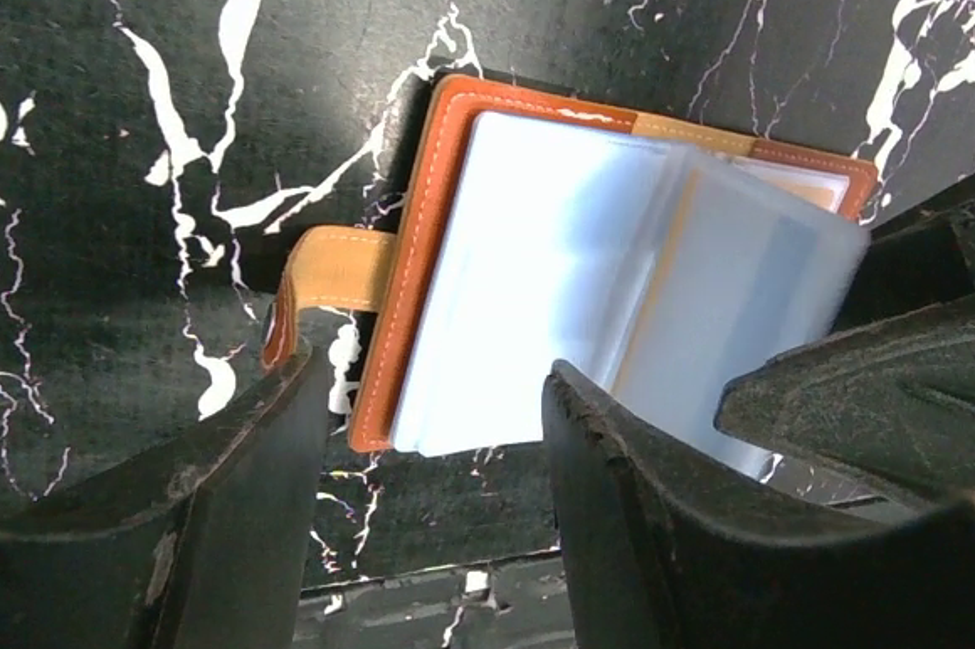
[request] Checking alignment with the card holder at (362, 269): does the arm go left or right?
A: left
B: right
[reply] A: left
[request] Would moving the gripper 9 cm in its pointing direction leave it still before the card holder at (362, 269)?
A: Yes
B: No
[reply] B: No
